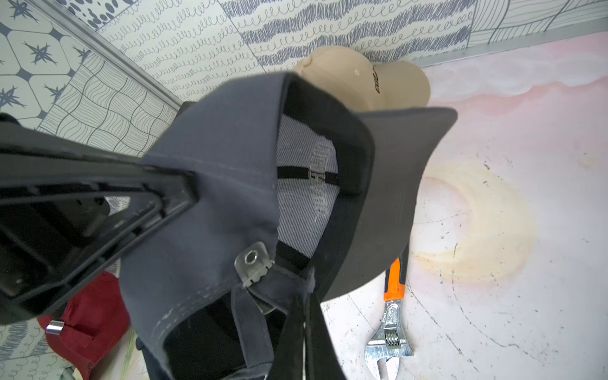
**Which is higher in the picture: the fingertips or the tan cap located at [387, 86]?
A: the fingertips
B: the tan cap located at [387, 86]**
B

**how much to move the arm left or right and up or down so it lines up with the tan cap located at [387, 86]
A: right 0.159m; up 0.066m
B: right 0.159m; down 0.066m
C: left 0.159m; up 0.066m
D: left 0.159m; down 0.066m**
A

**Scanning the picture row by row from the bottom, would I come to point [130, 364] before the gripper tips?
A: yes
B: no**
A

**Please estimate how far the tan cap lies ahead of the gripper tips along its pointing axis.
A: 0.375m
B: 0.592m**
A

